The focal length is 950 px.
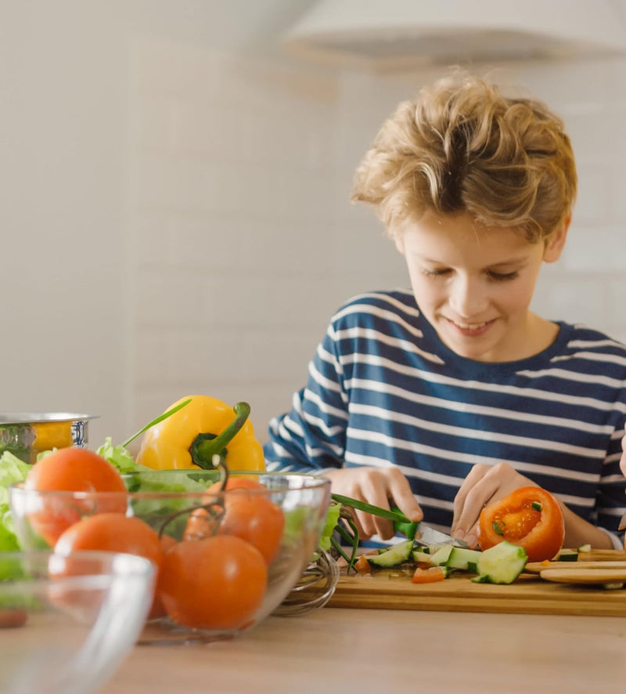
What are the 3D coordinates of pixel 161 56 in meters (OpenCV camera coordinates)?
(-0.35, -0.68, 2.22)

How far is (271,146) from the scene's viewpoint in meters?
2.45

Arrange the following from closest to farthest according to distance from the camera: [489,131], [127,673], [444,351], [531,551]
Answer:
1. [127,673]
2. [531,551]
3. [489,131]
4. [444,351]

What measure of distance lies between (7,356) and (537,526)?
4.45 feet

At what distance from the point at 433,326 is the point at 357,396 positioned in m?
0.18

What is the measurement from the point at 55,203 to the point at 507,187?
1.13 meters

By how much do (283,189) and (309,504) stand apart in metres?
1.89

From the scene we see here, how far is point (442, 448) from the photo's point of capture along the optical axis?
5.11 feet

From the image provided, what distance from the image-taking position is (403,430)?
62.6 inches

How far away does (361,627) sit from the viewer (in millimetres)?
749

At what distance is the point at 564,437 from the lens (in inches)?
59.7

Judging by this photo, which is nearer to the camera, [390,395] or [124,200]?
[390,395]

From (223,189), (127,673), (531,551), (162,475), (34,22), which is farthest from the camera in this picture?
(223,189)

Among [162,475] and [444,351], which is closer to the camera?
[162,475]

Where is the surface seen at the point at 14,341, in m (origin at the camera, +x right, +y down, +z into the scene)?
(-0.63, -0.01, 2.00)

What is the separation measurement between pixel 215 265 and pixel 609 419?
1149 mm

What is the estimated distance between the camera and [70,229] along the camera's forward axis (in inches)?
82.2

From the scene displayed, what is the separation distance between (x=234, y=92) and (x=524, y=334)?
1144 mm

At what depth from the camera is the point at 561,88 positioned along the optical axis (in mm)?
2396

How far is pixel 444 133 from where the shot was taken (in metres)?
1.36

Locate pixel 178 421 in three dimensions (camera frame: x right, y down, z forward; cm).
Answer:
(-14, 8, 99)

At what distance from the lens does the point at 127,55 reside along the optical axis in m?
2.17

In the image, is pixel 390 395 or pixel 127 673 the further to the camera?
pixel 390 395
